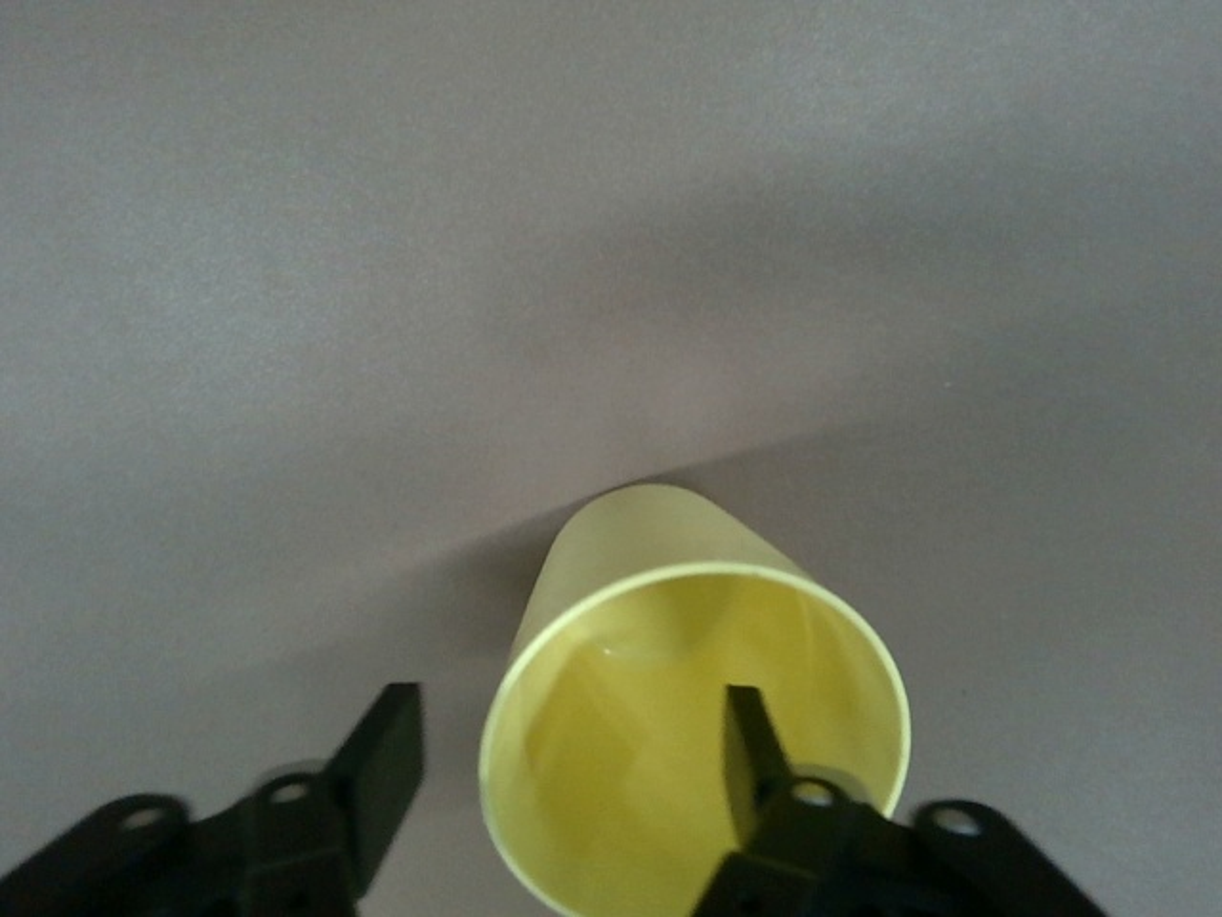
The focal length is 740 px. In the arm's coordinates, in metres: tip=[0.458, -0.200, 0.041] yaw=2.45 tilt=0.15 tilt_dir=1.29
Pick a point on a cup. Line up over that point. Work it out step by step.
Cup: pixel (659, 606)
Where the gripper would land: (570, 746)
Error right in the image ~ 0.026 m
Error up in the image ~ 0.012 m
Image right, in the arm's axes = (cos(yaw), sin(yaw)) = (cos(2.45), sin(2.45)) = (-0.770, 0.638)
Image up, in the arm's axes = (-sin(yaw), cos(yaw)) = (-0.638, -0.770)
Move = error right * image right + error up * image up = 0.026 * (-0.770, 0.638) + 0.012 * (-0.638, -0.770) = (-0.028, 0.007) m
Goal = tip + move = (0.458, -0.200) + (-0.028, 0.007) = (0.430, -0.193) m
Distance to move = sqrt((-0.028)**2 + 0.007**2) = 0.029 m
Lined up before the move (within 0.02 m)? 0.029 >= 0.02, so no
